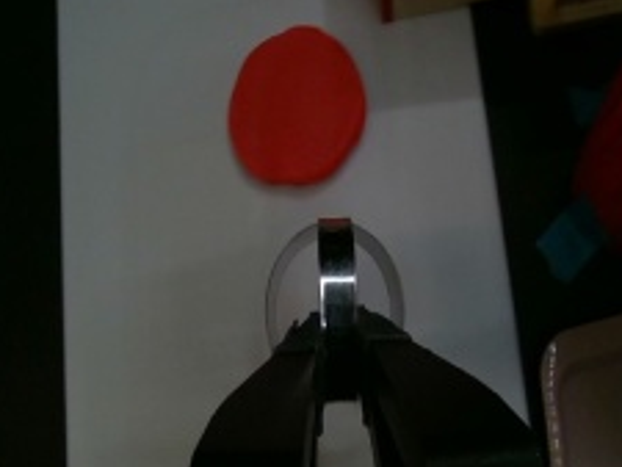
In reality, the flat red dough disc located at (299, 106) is 0.080 m wide.
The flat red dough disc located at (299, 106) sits 0.250 m from the camera.
